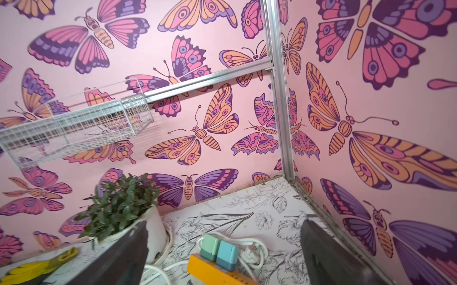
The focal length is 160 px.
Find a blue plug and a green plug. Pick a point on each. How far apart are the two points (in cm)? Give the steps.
Blue plug: pixel (226, 255), depth ≈ 36.2 cm
Green plug: pixel (209, 246), depth ≈ 38.9 cm
Difference in the image plane ≈ 4.1 cm
Depth difference = 38.9 - 36.2 = 2.7 cm
Total distance = sqrt(difference in the image plane^2 + depth difference^2) = sqrt(4.1^2 + 2.7^2) = 4.9 cm
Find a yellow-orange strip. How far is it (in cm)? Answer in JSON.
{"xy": [210, 269], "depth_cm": 34.0}
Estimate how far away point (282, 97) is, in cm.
56.0
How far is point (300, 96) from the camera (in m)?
0.474
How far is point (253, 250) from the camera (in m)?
0.378
